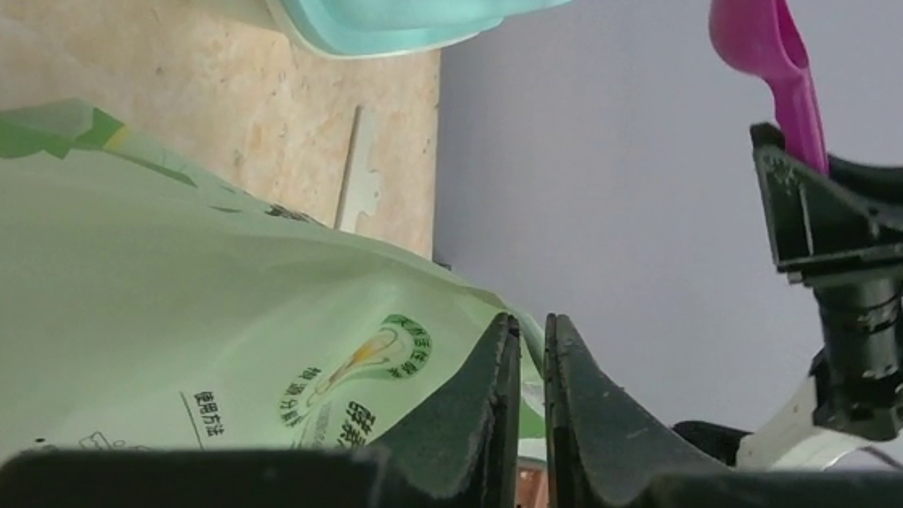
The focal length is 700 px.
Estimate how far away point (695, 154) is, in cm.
92.1
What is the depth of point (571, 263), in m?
1.001
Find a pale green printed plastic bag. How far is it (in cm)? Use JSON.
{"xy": [91, 303], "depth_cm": 13.9}
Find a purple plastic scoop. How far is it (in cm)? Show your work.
Position in the image: (755, 37)
Edge pixels: (709, 32), (789, 12)
Size in the image = √((789 - 709)² + (32 - 12)²) = 82 px
Real size ≈ 4.2 cm
Depth = focal length · real size / size in the image = 700 · 4.2 / 82 = 35.9 cm
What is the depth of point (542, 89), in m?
0.931
